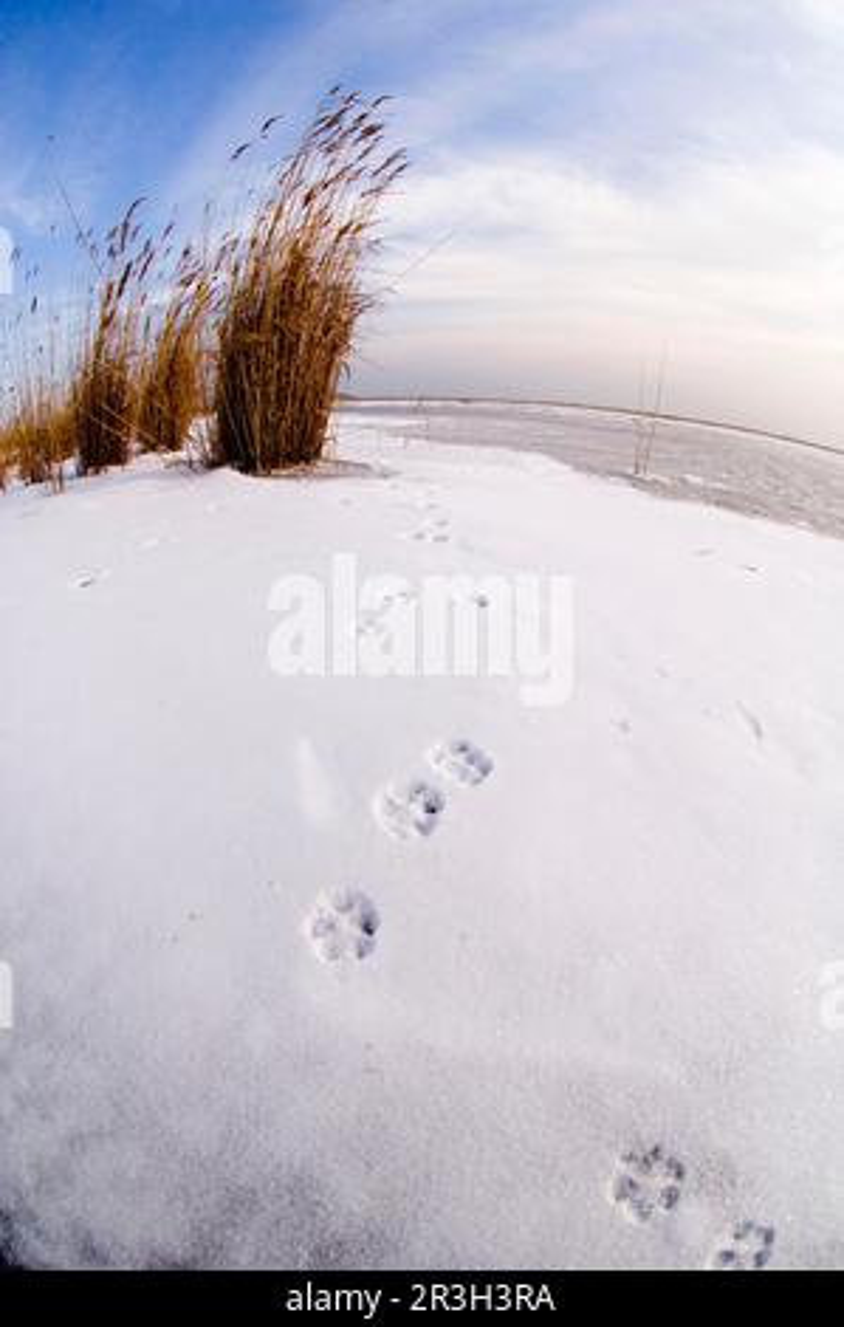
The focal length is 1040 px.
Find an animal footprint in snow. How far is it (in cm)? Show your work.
Pixel: (647, 1184)
Edge pixels: (619, 1209), (676, 1159)
Apparent size = sqrt((676 - 619)**2 + (1209 - 1159)**2) = 76 px
True size ~ 6.5 cm
Depth = focal length * true size / apparent size = 1040 * 6.5 / 76 = 88.9 cm
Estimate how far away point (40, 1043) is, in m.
0.983
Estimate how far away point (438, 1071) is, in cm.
95.6
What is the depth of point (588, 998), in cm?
101.3
